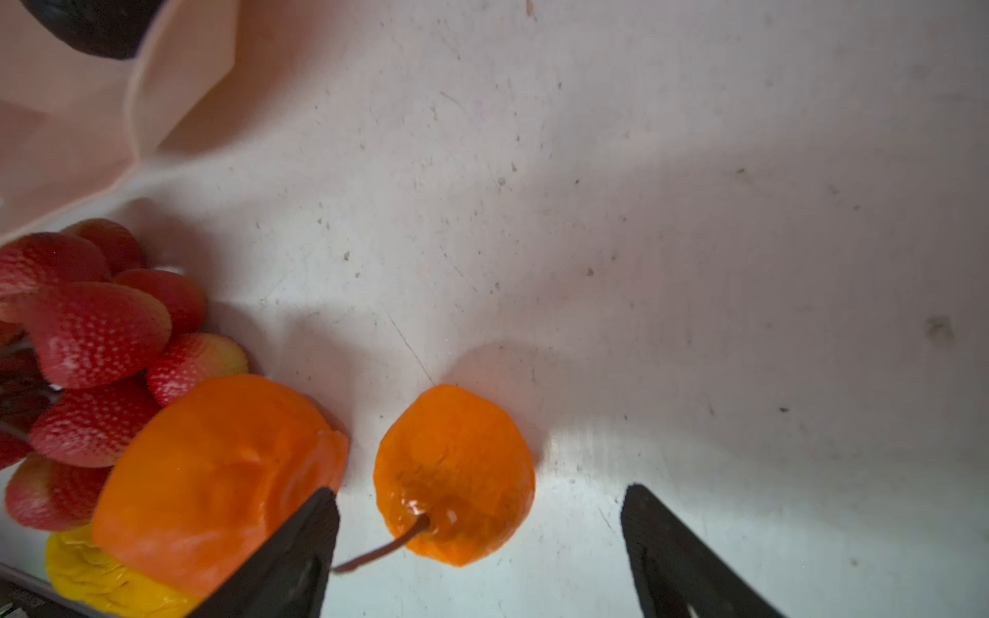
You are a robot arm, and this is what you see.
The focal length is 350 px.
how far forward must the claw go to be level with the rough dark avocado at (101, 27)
around 10.7 cm
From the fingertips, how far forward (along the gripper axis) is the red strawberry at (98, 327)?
around 5.1 cm
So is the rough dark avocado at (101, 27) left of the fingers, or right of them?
left
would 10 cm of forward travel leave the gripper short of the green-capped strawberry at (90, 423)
no
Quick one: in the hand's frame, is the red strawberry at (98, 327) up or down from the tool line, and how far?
up by 2.4 cm
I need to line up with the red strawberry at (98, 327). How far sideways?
left by 13.7 cm
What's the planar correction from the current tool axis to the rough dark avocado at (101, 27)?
left by 14.4 cm; up by 11.9 cm
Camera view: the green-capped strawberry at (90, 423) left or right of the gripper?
left
